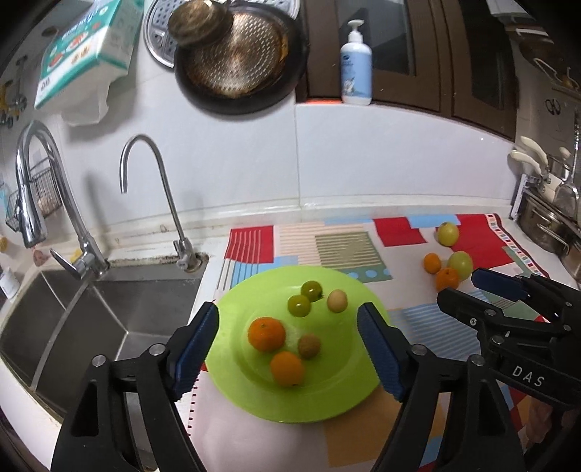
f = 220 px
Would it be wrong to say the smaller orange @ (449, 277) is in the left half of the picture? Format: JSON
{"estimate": "yes"}
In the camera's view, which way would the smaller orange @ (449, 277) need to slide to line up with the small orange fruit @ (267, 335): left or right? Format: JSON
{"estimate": "left"}
